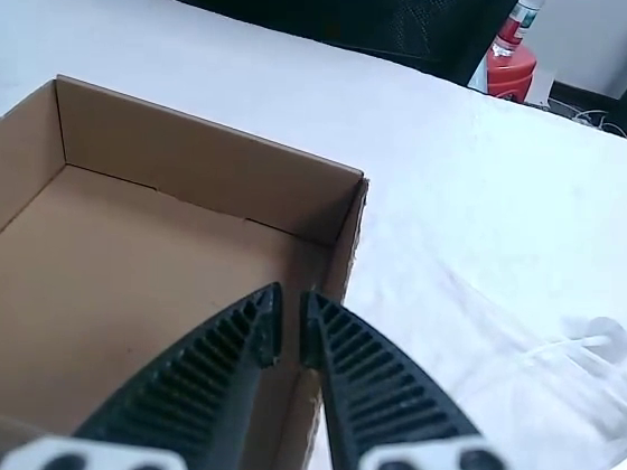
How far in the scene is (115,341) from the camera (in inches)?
8.78

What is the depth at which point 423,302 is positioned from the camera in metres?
0.29

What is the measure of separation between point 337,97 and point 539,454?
0.29 meters

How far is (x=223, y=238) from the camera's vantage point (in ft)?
0.87

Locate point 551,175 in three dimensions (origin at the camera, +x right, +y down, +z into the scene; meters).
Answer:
(0.184, -0.047, 0.401)

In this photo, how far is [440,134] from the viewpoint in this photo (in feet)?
1.35

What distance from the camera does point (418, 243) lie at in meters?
0.32

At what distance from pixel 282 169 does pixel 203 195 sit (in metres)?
0.05

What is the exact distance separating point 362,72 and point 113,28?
0.22 metres

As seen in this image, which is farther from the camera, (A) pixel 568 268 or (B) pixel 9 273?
(A) pixel 568 268

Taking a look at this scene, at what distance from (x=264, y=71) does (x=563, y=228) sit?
0.26 m

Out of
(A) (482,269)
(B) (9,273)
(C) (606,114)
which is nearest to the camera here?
(B) (9,273)

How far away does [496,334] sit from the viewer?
28.5 cm

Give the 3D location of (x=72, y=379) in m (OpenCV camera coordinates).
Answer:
(-0.098, 0.059, 0.206)

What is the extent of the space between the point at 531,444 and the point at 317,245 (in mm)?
141

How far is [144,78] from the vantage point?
0.39 m

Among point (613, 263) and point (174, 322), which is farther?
point (613, 263)

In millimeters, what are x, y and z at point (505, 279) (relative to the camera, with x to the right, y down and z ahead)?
(117, 27, 315)

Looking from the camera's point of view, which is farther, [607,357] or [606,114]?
[606,114]

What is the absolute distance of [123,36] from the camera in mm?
425

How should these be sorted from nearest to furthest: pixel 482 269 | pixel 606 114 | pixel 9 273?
pixel 9 273, pixel 482 269, pixel 606 114

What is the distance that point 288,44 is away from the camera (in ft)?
1.53

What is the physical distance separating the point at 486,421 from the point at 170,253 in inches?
6.83
